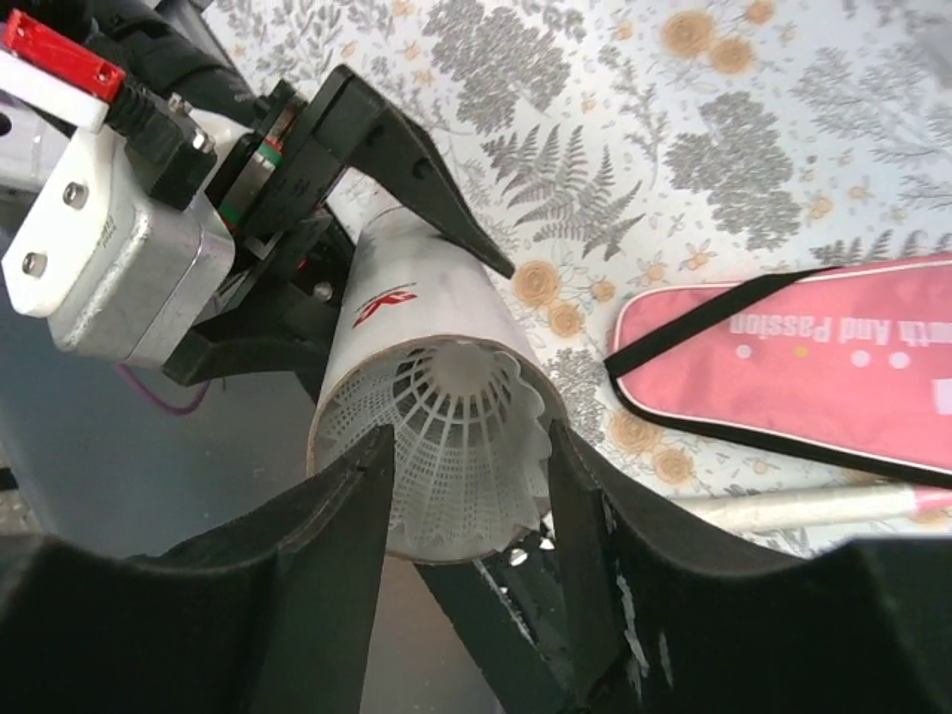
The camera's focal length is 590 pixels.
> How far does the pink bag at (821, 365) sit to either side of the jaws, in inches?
9.9 in right.
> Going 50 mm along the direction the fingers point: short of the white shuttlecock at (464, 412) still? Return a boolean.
false
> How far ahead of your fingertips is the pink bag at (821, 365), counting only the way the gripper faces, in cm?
Approximately 19.0 cm.
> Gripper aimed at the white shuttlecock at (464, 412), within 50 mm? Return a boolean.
true
